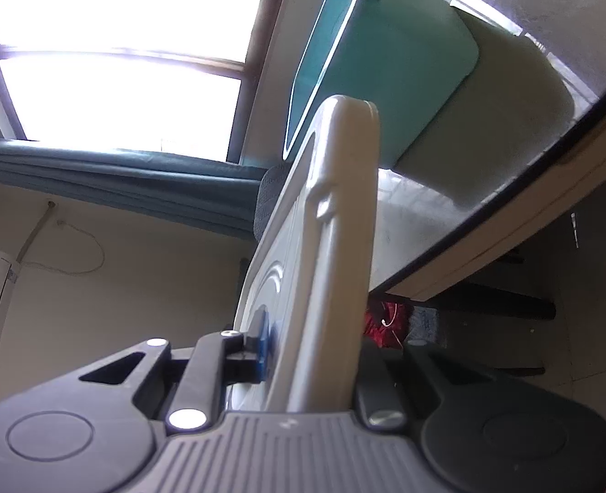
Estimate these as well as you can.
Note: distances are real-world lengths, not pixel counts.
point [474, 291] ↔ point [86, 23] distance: 162.8 cm
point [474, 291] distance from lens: 69.6 cm
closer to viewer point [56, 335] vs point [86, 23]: point [86, 23]
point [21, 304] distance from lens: 150.9 cm
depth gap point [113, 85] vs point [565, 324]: 48.5 cm
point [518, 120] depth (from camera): 24.9 cm
